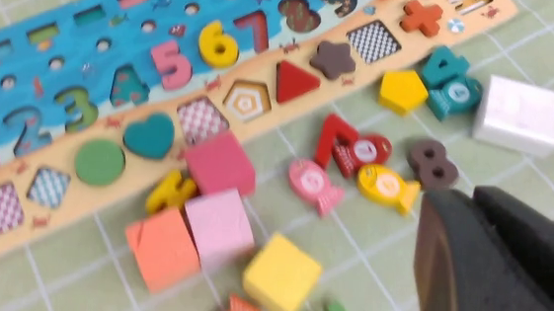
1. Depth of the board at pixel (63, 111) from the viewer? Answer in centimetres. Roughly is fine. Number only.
44
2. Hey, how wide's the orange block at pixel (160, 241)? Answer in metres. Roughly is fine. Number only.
0.03
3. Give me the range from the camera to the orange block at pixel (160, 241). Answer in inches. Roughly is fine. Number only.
14
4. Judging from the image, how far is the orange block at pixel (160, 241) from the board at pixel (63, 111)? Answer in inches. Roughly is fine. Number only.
5
